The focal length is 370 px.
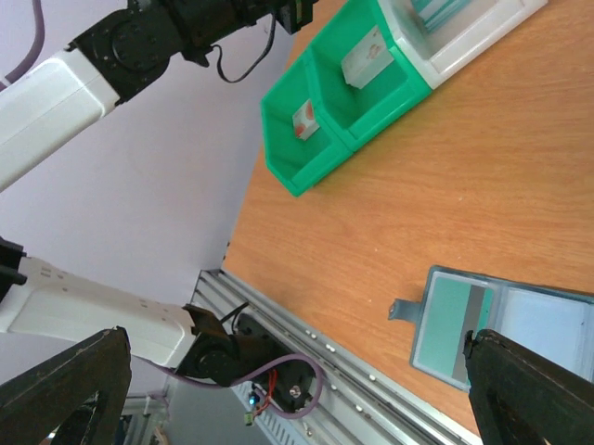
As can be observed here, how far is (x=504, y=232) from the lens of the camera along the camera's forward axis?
1.084 feet

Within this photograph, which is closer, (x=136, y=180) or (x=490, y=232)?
(x=490, y=232)

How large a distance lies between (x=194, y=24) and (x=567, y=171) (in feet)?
1.127

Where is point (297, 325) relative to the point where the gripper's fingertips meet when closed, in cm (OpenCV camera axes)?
(0.4, 11.7, 42.5)

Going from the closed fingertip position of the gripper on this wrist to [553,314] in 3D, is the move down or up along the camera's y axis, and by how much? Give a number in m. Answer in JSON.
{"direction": "down", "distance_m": 0.039}

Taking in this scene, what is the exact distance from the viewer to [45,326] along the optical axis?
0.342 metres

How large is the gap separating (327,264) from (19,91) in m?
0.377

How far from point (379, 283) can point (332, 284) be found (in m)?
0.077

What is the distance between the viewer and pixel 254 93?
2.571ft

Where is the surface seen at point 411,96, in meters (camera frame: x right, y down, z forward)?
(0.135, -0.142, 0.418)

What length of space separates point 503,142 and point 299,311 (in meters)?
0.333

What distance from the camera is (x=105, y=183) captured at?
66.0 cm

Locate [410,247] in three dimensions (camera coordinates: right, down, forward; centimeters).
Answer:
(12.9, 3.1, 40.4)

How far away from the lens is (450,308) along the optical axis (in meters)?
0.341

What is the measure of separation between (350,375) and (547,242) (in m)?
0.255

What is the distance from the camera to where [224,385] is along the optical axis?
46.8cm

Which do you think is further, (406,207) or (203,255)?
(203,255)

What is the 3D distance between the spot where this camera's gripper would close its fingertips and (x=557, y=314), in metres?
0.272

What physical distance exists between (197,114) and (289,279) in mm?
392

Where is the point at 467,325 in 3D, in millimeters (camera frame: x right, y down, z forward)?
(155, 95, 325)

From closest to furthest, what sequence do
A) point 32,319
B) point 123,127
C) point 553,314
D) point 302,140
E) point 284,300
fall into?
point 553,314 < point 32,319 < point 284,300 < point 302,140 < point 123,127

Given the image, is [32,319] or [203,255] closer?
[32,319]

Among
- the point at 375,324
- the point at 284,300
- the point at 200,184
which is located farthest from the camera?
the point at 200,184

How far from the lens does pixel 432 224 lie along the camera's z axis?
39.1 cm

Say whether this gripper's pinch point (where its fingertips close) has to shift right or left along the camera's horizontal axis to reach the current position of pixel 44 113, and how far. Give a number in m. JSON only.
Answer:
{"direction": "left", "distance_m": 0.198}

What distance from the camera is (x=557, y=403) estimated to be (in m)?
0.061

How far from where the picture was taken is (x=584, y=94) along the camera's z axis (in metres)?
0.307
